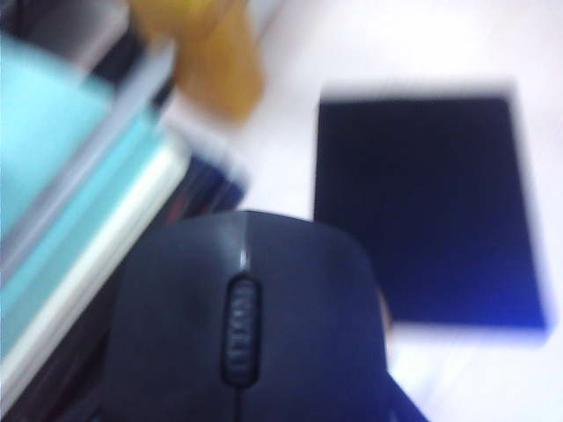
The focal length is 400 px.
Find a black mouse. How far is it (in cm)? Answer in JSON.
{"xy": [251, 317], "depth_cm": 7.5}
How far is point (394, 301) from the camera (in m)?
0.315
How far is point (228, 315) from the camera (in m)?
0.075
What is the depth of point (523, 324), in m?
0.298
